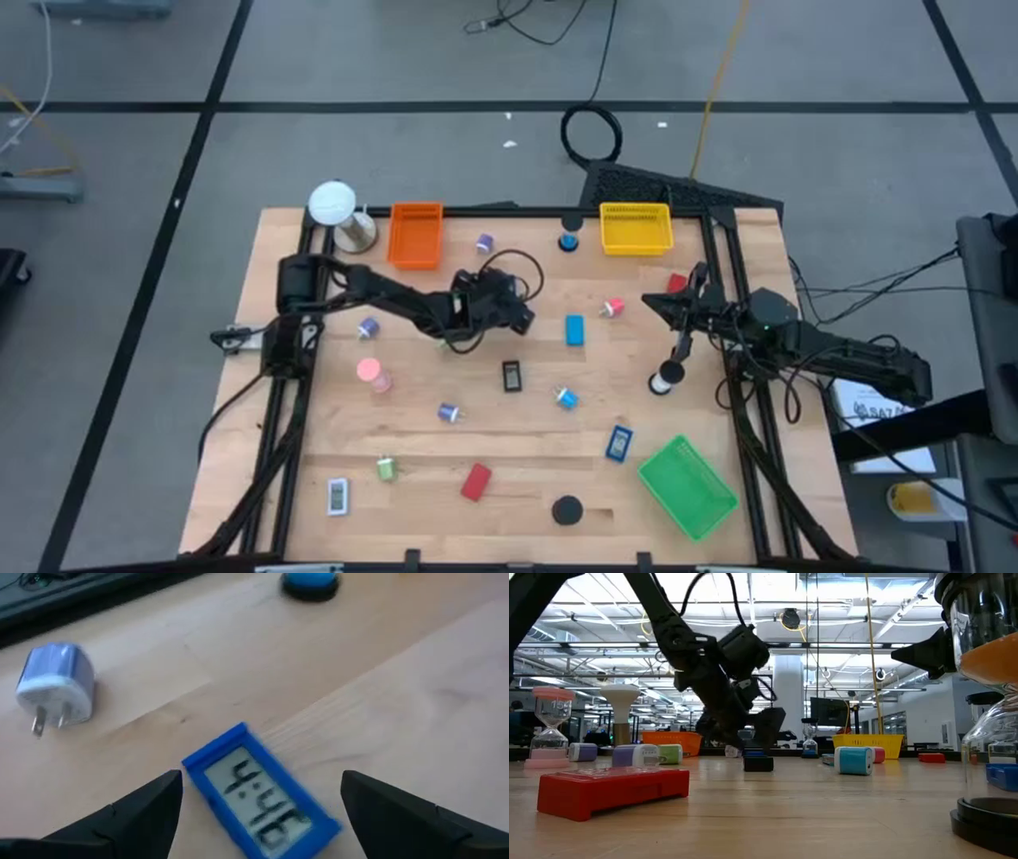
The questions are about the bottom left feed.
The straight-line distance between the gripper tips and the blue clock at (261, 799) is 0.9cm.
